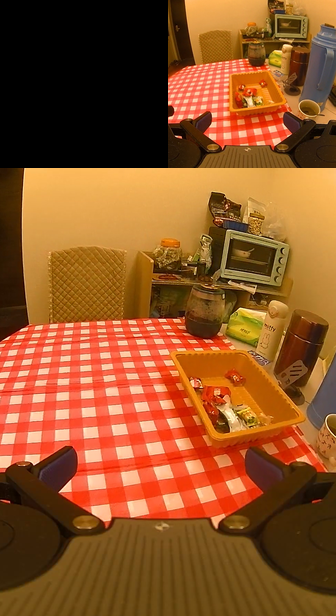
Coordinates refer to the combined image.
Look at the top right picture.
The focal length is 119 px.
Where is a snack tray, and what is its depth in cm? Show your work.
Location: (279, 94)
Edge pixels: (229, 95), (281, 90)
Size in pixels = √((281 − 229)² + (95 − 90)²) = 52 px
Real size ≈ 21.7 cm
Depth = focal length × real size / size in pixels = 119 × 21.7 / 52 = 49.7 cm
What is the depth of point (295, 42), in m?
1.319
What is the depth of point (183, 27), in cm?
270.2
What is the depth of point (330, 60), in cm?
28.2
